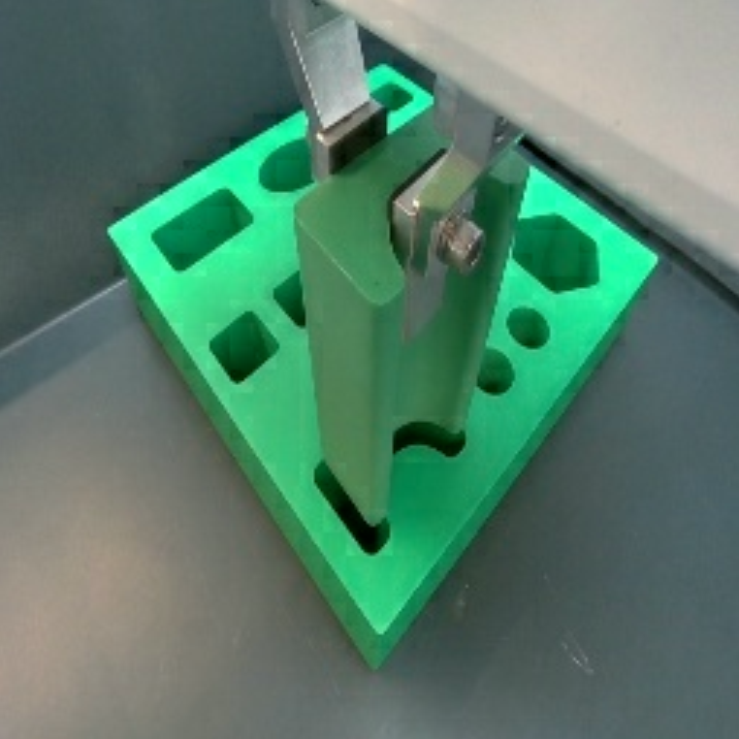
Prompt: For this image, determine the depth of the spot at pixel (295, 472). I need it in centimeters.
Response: Estimated at 19.4 cm.

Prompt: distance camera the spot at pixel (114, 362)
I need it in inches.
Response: About 10.9 in.

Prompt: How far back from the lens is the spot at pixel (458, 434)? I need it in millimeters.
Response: Maybe 207 mm.

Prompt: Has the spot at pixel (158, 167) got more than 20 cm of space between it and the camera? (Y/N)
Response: Y.

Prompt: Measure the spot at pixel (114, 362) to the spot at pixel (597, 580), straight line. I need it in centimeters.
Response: I get 28.9 cm.

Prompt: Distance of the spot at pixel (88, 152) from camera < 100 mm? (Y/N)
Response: N.

